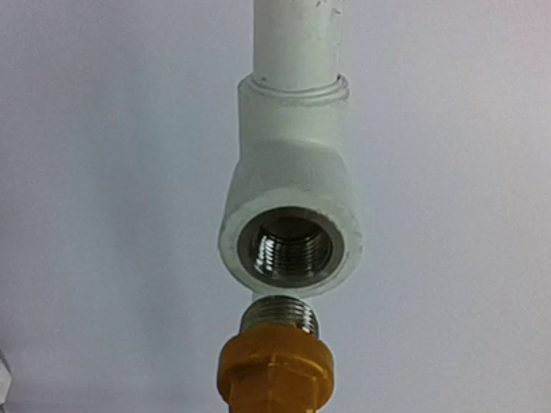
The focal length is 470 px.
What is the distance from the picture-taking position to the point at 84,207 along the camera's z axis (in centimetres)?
50.8

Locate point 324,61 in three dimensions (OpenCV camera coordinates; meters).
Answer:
(0.014, -0.041, 0.128)

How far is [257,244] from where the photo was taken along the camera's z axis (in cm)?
12.0

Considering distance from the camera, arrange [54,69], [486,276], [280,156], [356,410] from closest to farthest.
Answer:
1. [280,156]
2. [54,69]
3. [486,276]
4. [356,410]

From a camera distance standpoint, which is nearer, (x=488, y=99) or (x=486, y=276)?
(x=488, y=99)

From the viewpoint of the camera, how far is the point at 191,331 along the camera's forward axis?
1.877 ft

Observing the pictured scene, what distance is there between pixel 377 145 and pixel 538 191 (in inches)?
9.10

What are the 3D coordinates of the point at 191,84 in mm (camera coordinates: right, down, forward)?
(-86, -127, 470)

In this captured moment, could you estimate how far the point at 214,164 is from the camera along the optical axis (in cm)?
50.1

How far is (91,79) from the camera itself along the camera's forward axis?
45.9 centimetres

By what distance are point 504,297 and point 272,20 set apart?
0.589 metres

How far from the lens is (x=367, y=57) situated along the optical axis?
47.2cm

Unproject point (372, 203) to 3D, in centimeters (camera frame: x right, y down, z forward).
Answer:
(11.2, -0.4, 52.8)

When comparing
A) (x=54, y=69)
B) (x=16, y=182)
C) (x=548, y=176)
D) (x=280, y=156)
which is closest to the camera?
(x=280, y=156)

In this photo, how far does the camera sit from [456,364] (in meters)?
0.621

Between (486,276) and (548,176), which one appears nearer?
(548,176)

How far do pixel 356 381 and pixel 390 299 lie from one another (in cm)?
13.7

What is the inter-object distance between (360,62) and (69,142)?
0.328m

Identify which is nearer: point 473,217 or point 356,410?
point 473,217

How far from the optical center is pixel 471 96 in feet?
1.611

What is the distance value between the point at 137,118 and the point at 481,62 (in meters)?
0.385

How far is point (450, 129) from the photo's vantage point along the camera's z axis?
50.3cm

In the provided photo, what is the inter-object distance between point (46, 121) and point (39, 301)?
0.780 ft
